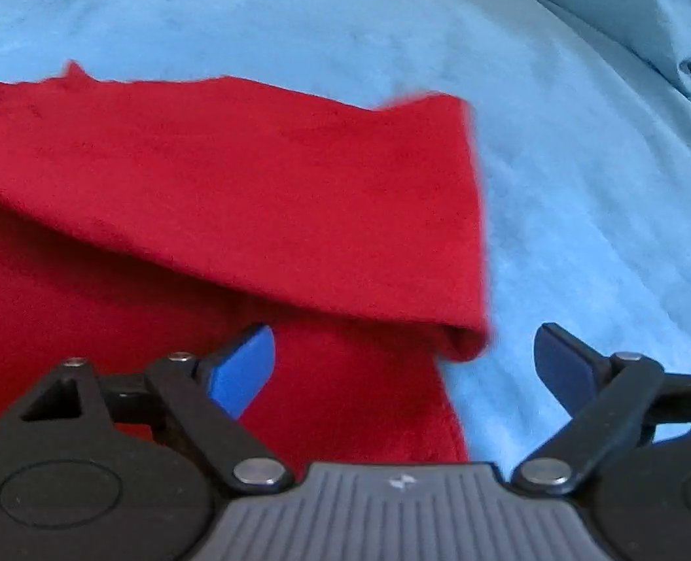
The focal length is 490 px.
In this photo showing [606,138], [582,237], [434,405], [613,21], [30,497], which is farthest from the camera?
[613,21]

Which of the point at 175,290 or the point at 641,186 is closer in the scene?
the point at 175,290

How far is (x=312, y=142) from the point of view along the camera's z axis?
196mm

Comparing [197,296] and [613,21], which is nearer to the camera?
[197,296]

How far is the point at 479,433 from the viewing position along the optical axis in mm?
132

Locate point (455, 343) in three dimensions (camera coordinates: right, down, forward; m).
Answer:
(0.033, 0.019, 0.143)

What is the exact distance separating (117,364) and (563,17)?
18.09 inches

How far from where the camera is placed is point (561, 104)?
27.5 centimetres

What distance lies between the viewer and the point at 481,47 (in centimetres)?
33.8

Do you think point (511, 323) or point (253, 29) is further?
point (253, 29)

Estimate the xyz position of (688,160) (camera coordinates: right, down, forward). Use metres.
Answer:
(0.212, -0.071, 0.238)

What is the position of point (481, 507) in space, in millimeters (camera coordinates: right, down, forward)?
(16, 29, 54)

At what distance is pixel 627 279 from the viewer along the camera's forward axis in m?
0.176

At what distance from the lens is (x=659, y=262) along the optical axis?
182 mm

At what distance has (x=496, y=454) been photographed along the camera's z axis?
128 mm

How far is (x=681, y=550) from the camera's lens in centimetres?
3.9

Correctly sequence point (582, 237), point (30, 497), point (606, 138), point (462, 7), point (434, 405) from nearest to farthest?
1. point (30, 497)
2. point (434, 405)
3. point (582, 237)
4. point (606, 138)
5. point (462, 7)

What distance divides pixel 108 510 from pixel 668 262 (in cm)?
22.1

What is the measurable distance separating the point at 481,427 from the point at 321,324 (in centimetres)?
5.6

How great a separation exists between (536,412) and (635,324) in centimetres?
6.0

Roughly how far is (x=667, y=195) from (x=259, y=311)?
0.215 metres

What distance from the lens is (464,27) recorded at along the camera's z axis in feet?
1.215

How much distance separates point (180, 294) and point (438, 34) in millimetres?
316
